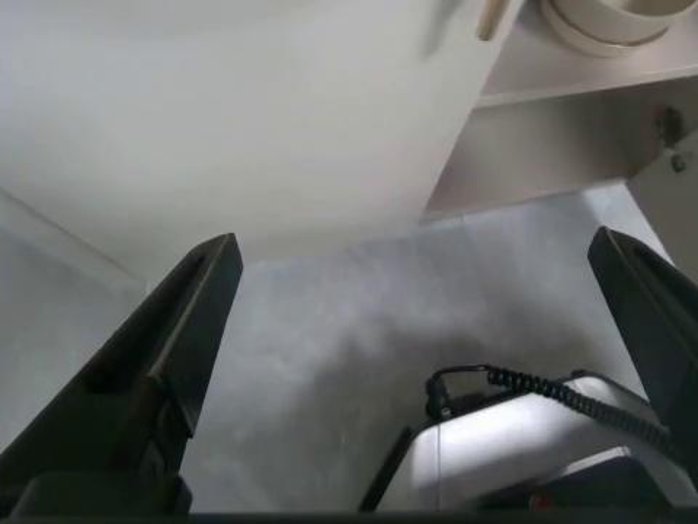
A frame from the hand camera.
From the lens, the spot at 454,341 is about 0.757 metres away.
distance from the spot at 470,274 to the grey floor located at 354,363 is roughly 0.242 metres
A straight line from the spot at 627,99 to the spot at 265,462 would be 0.755 metres long.
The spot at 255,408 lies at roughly 0.720 metres from the camera.
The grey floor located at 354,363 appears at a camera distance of 0.741 metres.
